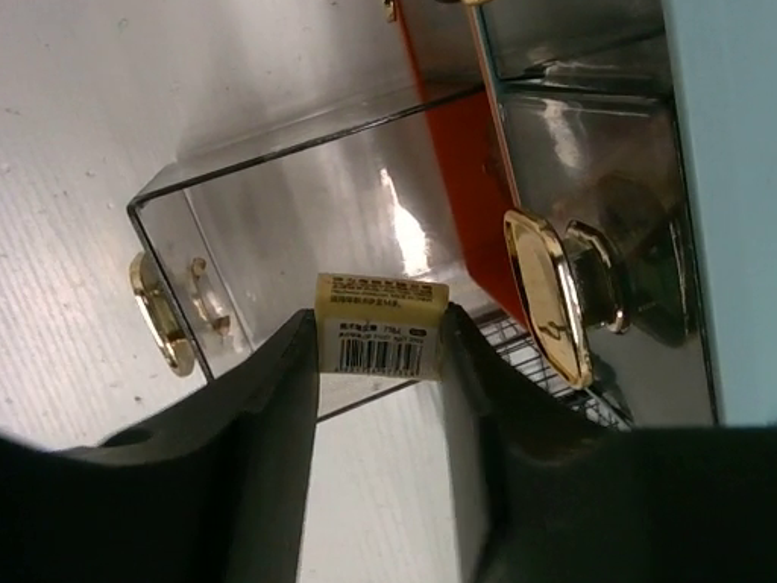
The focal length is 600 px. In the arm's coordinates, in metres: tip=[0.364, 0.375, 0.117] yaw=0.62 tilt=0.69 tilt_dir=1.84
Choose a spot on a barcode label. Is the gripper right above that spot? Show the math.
Barcode label: at (378, 307)
Spot straight below the gripper: (382, 320)
Gap right in the image ≈ -0.002 m
Gap up in the image ≈ 0.006 m
Image right, in the arm's axes = (cos(yaw), sin(yaw)) = (cos(0.62), sin(0.62)) = (0.814, 0.581)
Image up, in the arm's axes = (-sin(yaw), cos(yaw)) = (-0.581, 0.814)
Move = gap right × image right + gap up × image up = -0.002 × (0.814, 0.581) + 0.006 × (-0.581, 0.814) = (-0.005, 0.004) m
Target = tip + move = (0.364, 0.375) + (-0.005, 0.004) = (0.359, 0.379) m
Distance to move = √((-0.005)² + 0.004²) = 0.006 m
Lined up (within 0.02 m)? 0.006 < 0.02, so yes
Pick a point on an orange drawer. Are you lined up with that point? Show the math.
Orange drawer: at (462, 164)
Spot straight below the gripper: (382, 320)
Gap right in the image ≈ 0.050 m
Gap up in the image ≈ 0.029 m
Image right, in the arm's axes = (cos(yaw), sin(yaw)) = (cos(0.62), sin(0.62)) = (0.814, 0.581)
Image up, in the arm's axes = (-sin(yaw), cos(yaw)) = (-0.581, 0.814)
Move = gap right × image right + gap up × image up = 0.050 × (0.814, 0.581) + 0.029 × (-0.581, 0.814) = (0.024, 0.053) m
Target = tip + move = (0.364, 0.375) + (0.024, 0.053) = (0.388, 0.428) m
Distance to move = √(0.024² + 0.053²) = 0.058 m
Lined up (within 0.02 m)? 0.058 ≥ 0.02, so no
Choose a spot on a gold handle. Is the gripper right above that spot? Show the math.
Gold handle: at (160, 315)
Spot straight below the gripper: (382, 320)
Gap right in the image ≈ -0.056 m
Gap up in the image ≈ -0.006 m
Image right, in the arm's axes = (cos(yaw), sin(yaw)) = (cos(0.62), sin(0.62)) = (0.814, 0.581)
Image up, in the arm's axes = (-sin(yaw), cos(yaw)) = (-0.581, 0.814)
Move = gap right × image right + gap up × image up = -0.056 × (0.814, 0.581) + (-0.006) × (-0.581, 0.814) = (-0.042, -0.037) m
Target = tip + move = (0.364, 0.375) + (-0.042, -0.037) = (0.322, 0.338) m
Distance to move = √((-0.042)² + (-0.037)²) = 0.056 m
Lined up (within 0.02 m)? 0.056 ≥ 0.02, so no
